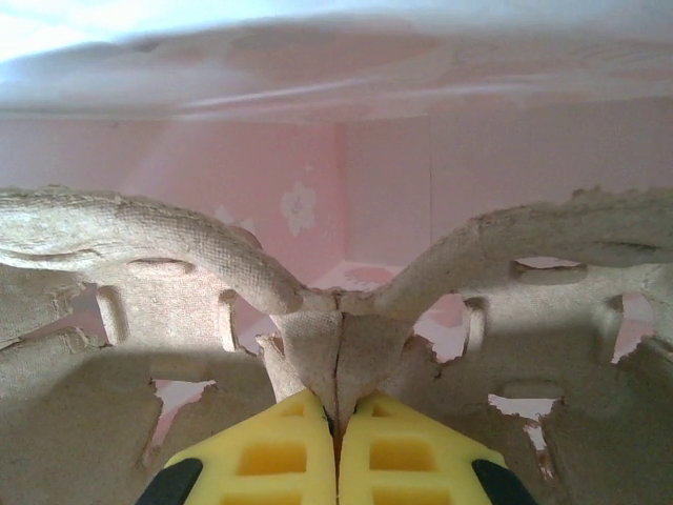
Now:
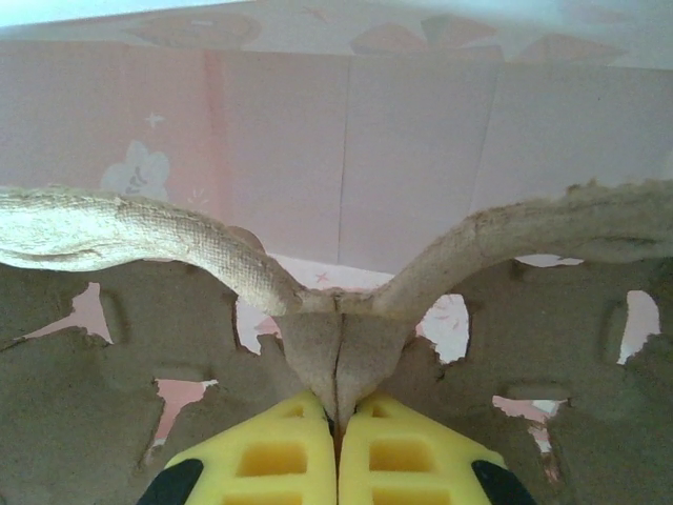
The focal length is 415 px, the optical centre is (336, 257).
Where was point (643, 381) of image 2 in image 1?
moved
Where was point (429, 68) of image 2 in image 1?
[457, 128]
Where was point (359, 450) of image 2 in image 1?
on the gripper
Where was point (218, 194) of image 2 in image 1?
[312, 215]
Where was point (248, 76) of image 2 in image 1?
[338, 136]
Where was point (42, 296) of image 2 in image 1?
moved
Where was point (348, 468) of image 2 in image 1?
on the gripper
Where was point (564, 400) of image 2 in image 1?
moved
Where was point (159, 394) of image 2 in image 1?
moved
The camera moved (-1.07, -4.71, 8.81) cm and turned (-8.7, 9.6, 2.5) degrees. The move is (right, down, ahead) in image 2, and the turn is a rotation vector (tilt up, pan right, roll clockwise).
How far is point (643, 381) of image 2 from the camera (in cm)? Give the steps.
In image 1: it moved, so can't triangulate
Depth by eye ≈ 9.8 cm
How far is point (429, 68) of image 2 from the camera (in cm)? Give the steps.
In image 1: (457, 128)
Lens distortion: small
Without the rotation = (457, 128) rotated by (8.7, -9.6, -2.5) degrees = (382, 57)
Disparity in x = 382 - 429 = -47 px
Pixels from centre = 382 - 336 = 46 px
Depth = (focal length * move right - pixels from centre * move ahead) / disparity = (415 * (-1.07) - 46 * 8.81) / (-47) = (-444.05 - 405.26) / (-47) = -849.31 / (-47) = 18.1 cm
